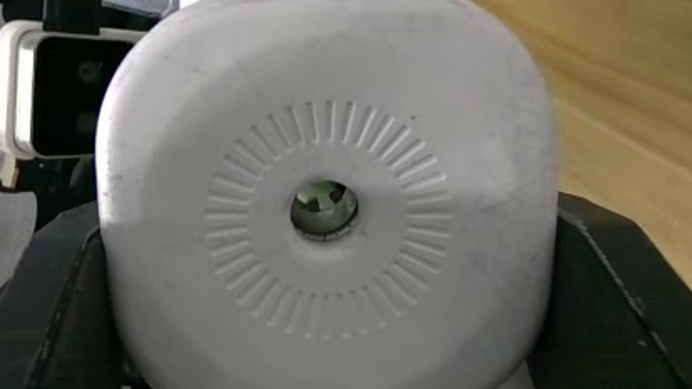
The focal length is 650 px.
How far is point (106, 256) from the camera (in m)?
0.08
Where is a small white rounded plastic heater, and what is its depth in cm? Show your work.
Location: (330, 166)
Endpoints: (97, 150), (554, 127)
Size in pixels = √((554 - 97)² + (150 - 127)²) = 458 px
Real size ≈ 5.5 cm
Depth = focal length × real size / size in pixels = 650 × 5.5 / 458 = 7.8 cm
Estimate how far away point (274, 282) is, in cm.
8.0
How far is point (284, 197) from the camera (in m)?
0.08
